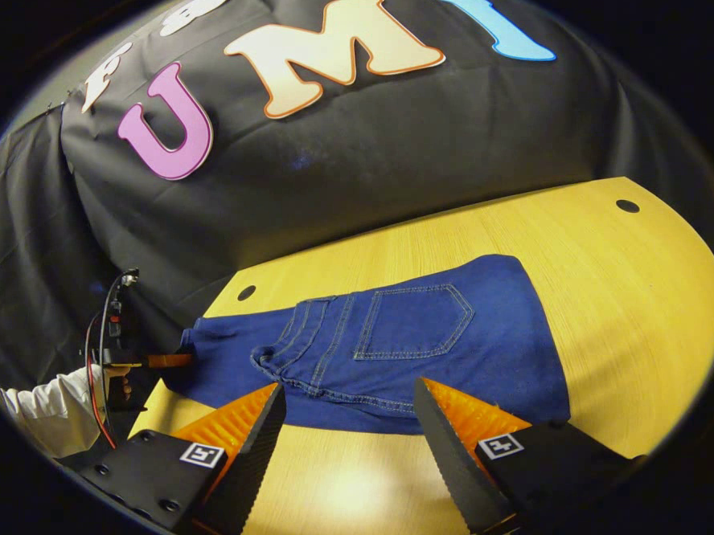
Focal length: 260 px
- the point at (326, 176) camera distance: 48.7 cm.
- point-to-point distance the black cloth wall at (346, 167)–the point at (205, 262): 52.1 cm.
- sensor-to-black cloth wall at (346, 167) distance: 46.9 cm.
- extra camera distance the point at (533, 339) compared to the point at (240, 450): 12.5 cm.
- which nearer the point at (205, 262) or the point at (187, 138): The point at (187, 138).
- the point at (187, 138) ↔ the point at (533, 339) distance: 71.5 cm.
